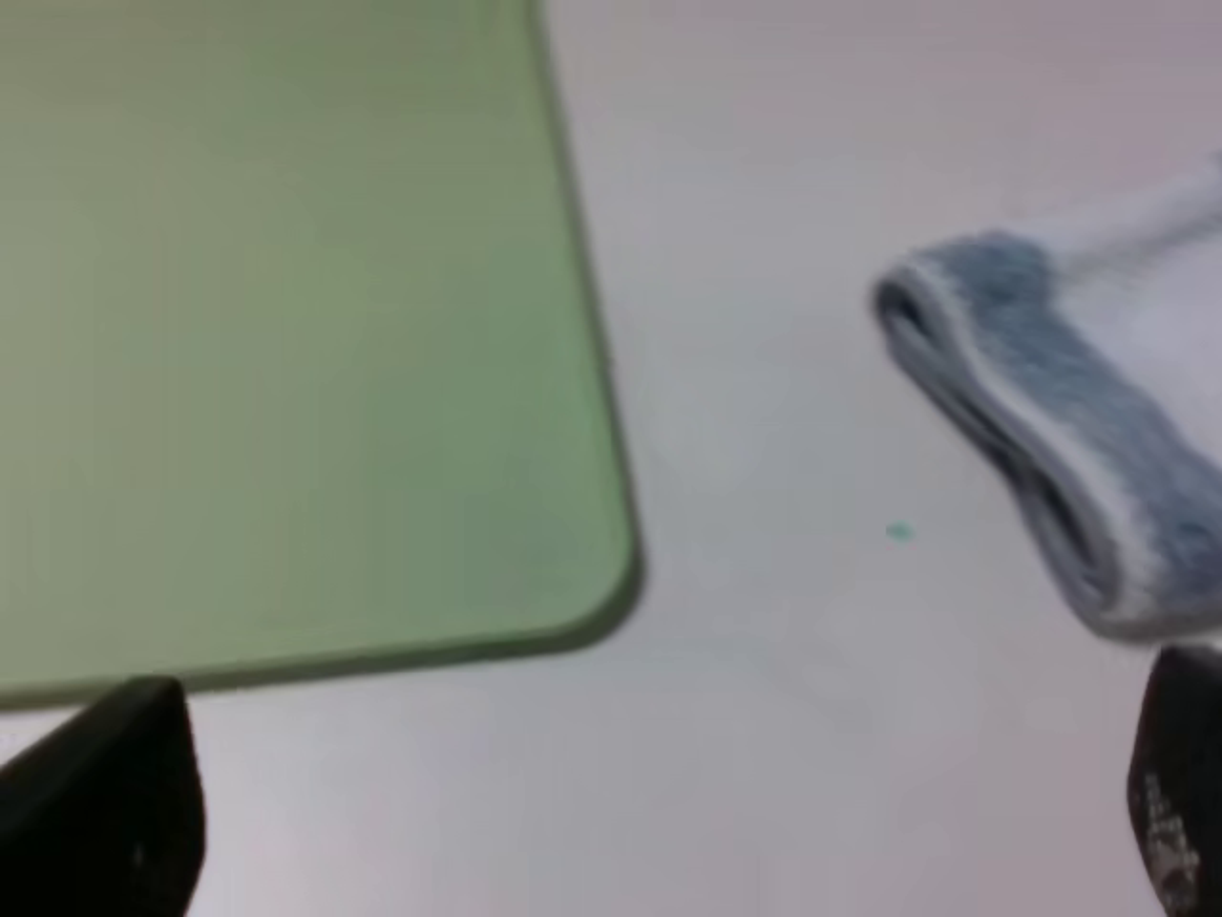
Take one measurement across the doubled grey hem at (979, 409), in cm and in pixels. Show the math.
Physical size ≈ 15.4 cm
Endpoints: (885, 277), (1141, 636)
Size in pixels = √((1141 − 885)² + (636 − 277)²) = 441 px
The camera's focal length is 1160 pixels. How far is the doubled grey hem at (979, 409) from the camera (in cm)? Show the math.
Distance = focal length × physical size / size in pixels = 1160 × 15.4 / 441 = 40.5 cm
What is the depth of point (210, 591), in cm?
39.3
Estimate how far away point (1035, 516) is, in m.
0.416
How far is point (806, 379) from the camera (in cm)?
45.4
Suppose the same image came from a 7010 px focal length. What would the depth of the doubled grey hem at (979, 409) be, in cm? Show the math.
Distance = focal length × physical size / size in pixels = 7010 × 15.4 / 441 = 244.8 cm
